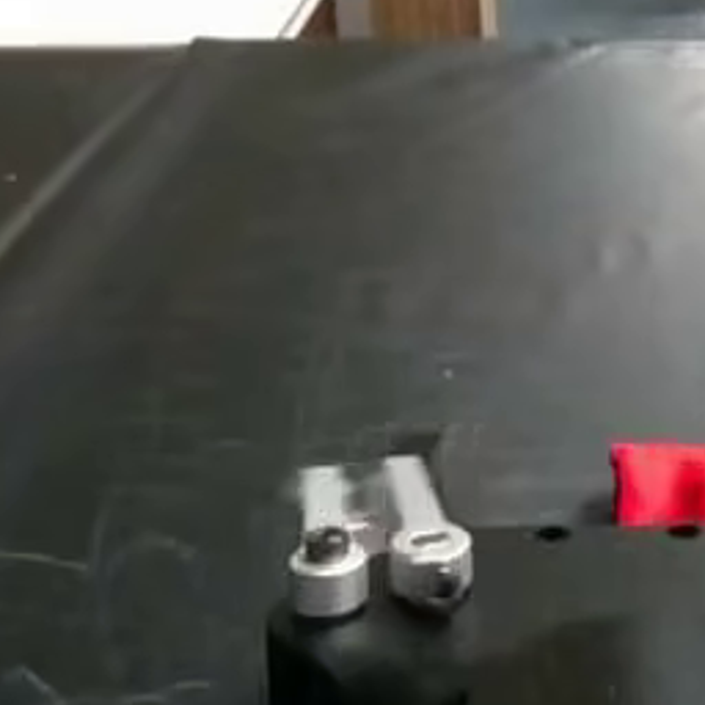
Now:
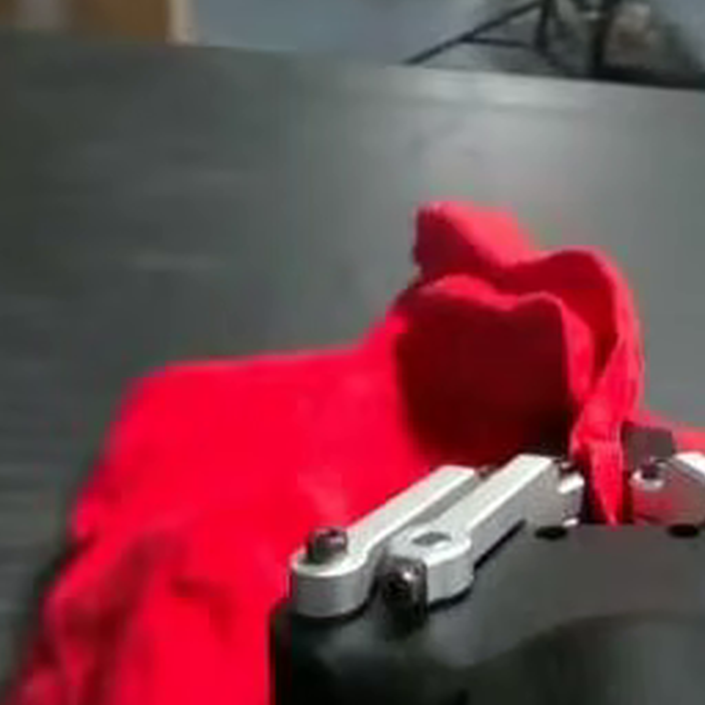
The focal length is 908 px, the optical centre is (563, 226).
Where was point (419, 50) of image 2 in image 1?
hidden
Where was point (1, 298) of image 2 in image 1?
[480, 296]
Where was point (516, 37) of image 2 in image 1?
out of view
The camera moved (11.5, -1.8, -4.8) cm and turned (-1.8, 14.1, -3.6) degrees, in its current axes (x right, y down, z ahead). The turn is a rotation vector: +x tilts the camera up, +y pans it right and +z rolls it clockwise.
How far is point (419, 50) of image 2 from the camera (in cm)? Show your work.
In image 1: hidden, so can't triangulate
Depth ~ 264.6 cm
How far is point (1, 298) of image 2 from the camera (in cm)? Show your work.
In image 1: (480, 296)
Lens distortion: small
With the camera's turn undone = (480, 296) rotated by (1.8, -14.1, 3.6) degrees = (241, 257)
Shift in x = 241 - 1 = 240 px
Pixels from centre = 241 - 563 = -322 px
Depth = (focal length * move right - pixels from centre * move ahead) / shift = (908 * 11.5 - (-322) * (-4.8)) / 240 = (10442 - 1545.6) / 240 = 8896.4 / 240 = 37.1 cm
